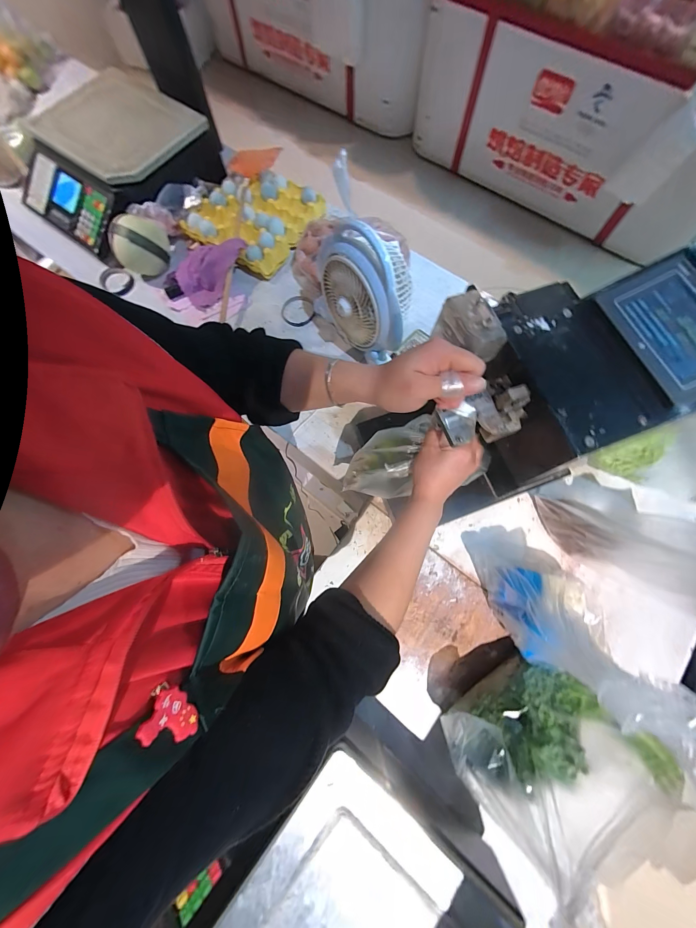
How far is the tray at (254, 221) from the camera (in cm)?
86.8
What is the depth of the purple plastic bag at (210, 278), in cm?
82.7
